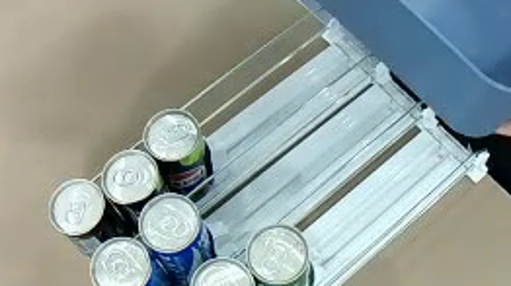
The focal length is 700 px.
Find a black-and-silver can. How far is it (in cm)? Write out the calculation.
Pixel: (281, 265)
Edges: (251, 273), (311, 261)
Apparent size = sqrt((311 - 251)^2 + (273 - 261)^2) = 61 px
True size ≈ 4.8 cm
Distance = focal length * true size / apparent size = 700 * 4.8 / 61 = 55.1 cm
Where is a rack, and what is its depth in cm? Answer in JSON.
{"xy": [328, 152], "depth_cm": 74.2}
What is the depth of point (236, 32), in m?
0.810
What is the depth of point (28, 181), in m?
0.725
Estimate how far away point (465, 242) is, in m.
0.715
